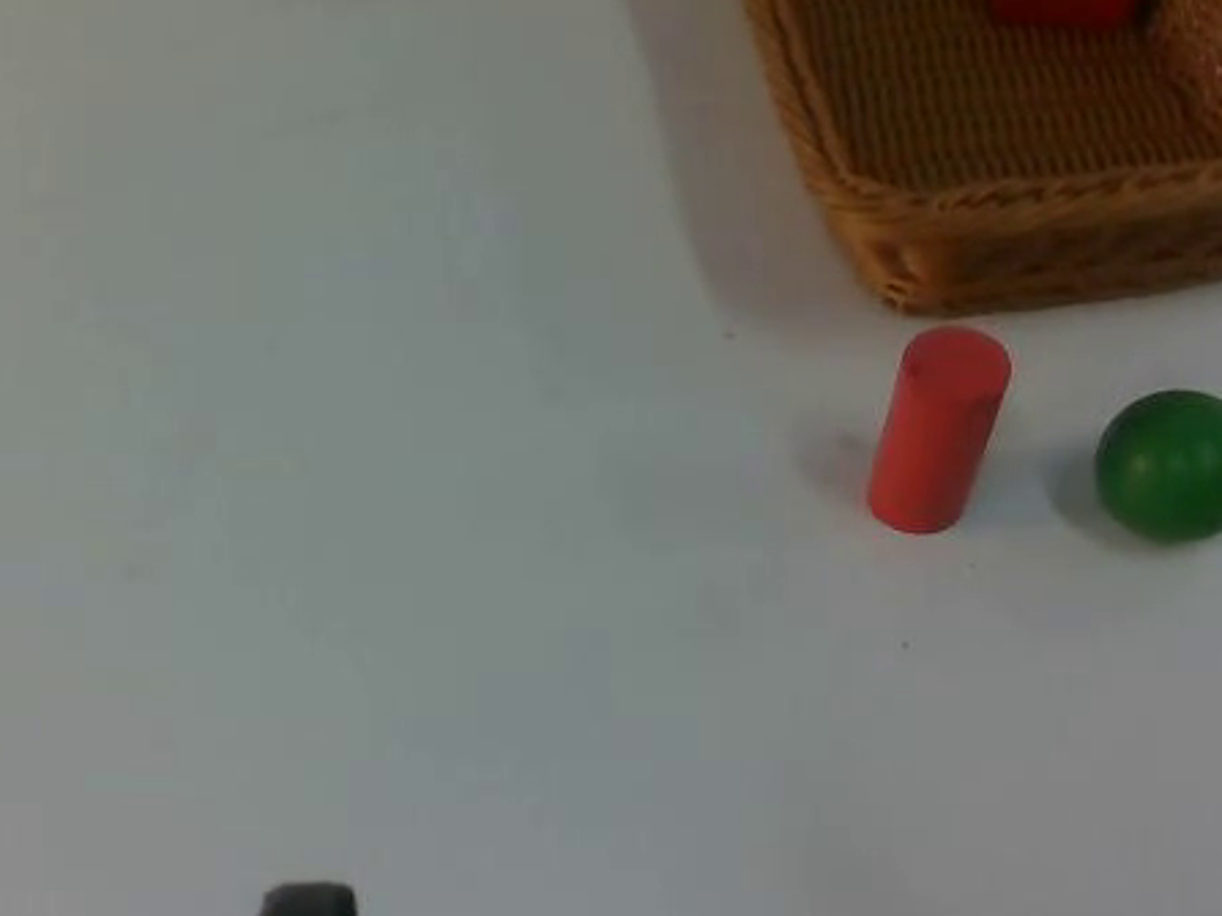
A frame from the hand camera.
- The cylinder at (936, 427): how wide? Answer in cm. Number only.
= 2.8
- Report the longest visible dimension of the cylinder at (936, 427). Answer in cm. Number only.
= 6.5
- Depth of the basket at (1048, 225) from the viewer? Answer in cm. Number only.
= 53.4
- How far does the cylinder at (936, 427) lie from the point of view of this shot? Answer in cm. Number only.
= 47.3
